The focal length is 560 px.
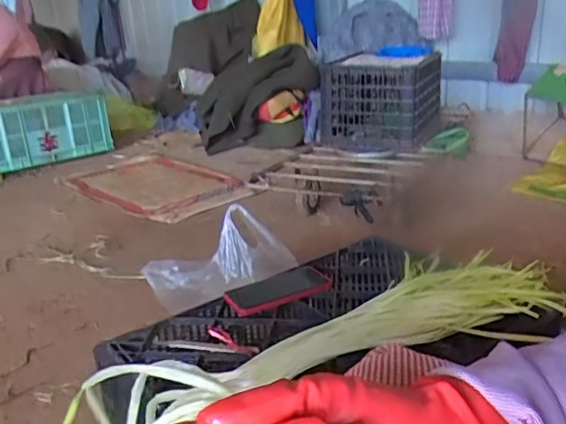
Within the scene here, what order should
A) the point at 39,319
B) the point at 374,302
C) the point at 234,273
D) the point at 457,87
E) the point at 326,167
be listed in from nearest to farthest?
the point at 374,302 → the point at 234,273 → the point at 39,319 → the point at 326,167 → the point at 457,87

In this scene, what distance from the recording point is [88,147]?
2.753m

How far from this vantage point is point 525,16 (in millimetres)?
2573

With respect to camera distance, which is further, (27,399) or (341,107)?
(341,107)

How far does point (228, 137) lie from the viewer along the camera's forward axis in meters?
2.653

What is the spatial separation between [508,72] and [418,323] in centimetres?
222.9

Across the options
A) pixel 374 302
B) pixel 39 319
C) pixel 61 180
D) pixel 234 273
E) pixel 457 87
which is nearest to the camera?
pixel 374 302

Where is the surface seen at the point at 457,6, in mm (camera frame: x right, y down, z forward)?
(812, -959, 2594)

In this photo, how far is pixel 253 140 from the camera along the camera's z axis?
266.5 cm

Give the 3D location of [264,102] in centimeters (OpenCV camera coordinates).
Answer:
(-8.8, -51.3, 260.7)

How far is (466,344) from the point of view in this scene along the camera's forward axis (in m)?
0.796

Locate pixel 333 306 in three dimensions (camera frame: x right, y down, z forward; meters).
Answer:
(0.081, 0.152, 0.896)

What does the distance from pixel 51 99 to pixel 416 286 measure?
224.6 cm

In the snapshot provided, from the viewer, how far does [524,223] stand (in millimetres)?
1806

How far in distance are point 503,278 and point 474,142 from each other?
1683mm

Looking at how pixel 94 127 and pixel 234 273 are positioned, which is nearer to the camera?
pixel 234 273

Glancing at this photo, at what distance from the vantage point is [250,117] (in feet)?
8.594

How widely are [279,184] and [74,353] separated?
81.5 centimetres

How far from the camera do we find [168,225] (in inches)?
74.21

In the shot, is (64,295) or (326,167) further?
(326,167)

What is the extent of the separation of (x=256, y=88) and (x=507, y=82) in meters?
1.200

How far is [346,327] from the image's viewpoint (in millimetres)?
735

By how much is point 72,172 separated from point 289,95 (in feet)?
3.459
